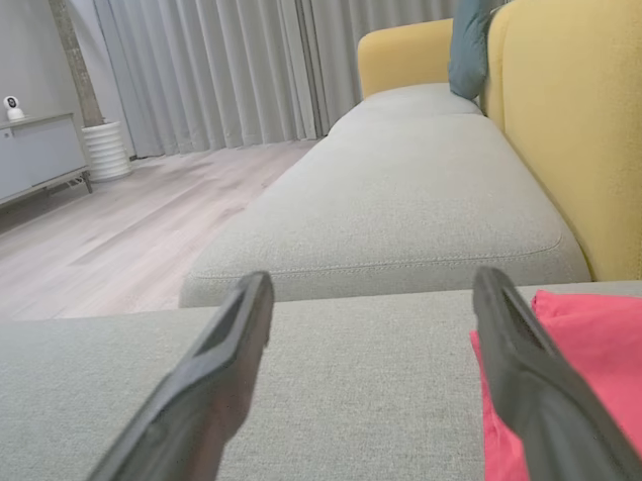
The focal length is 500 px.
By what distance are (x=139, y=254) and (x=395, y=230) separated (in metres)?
1.48

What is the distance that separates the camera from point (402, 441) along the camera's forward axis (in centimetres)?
27.0

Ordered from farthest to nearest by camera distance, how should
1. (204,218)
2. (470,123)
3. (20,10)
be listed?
(20,10) > (204,218) > (470,123)

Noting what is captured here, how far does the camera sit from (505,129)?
1419 millimetres

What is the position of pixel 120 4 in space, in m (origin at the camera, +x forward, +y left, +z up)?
(3.874, 1.495, 1.774)

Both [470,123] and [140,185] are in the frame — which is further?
[140,185]

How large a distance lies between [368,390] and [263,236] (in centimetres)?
44.7

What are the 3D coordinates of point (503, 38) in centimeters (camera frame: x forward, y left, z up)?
(150.5, -56.8, 62.8)

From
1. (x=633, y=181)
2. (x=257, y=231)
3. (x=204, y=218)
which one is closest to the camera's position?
(x=633, y=181)

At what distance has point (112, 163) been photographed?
11.493 ft

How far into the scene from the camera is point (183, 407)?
79 mm

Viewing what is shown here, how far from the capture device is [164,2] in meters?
3.81

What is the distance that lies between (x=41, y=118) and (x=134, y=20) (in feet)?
4.75

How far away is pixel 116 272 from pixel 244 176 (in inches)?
49.95

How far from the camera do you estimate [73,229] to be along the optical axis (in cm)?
242.8

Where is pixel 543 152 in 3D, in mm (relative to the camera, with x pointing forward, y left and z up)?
(875, -405, 162)

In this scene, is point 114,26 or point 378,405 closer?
point 378,405

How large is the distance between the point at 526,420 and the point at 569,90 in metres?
0.73

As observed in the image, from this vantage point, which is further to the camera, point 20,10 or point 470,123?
point 20,10

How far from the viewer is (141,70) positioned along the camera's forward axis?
4033 mm

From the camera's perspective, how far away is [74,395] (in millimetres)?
386

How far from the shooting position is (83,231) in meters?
2.36

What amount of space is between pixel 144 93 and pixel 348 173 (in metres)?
3.60
